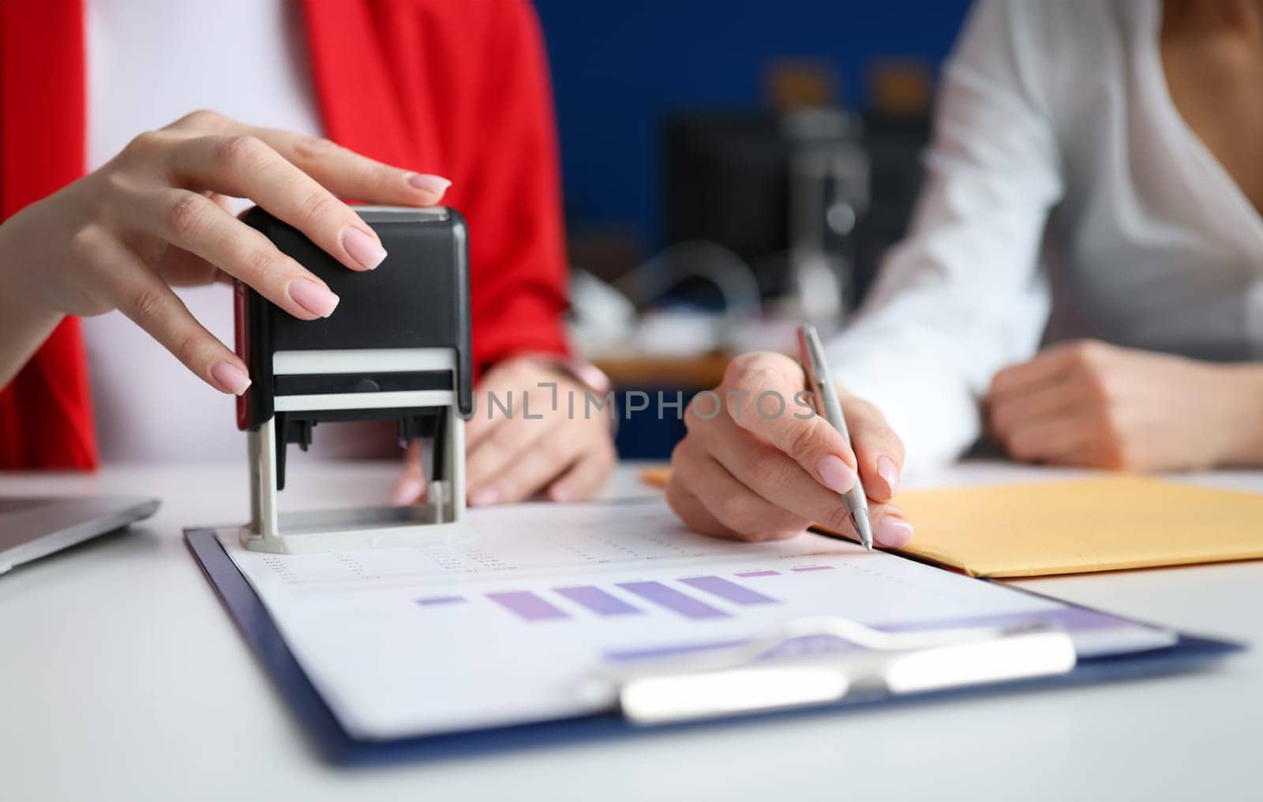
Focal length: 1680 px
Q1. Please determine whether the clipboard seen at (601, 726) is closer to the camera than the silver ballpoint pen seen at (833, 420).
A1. yep

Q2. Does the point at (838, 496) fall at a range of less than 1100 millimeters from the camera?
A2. yep

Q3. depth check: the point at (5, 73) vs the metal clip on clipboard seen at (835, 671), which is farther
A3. the point at (5, 73)

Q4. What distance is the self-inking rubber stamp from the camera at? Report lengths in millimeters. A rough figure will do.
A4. 493 millimeters

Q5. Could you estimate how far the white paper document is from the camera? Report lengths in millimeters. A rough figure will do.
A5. 410 millimeters

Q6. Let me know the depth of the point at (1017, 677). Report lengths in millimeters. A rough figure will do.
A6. 370 millimeters

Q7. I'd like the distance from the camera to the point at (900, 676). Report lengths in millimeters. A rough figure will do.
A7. 363 millimeters

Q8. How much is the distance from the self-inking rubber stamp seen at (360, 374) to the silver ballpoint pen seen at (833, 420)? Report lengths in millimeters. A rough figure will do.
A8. 142 millimeters

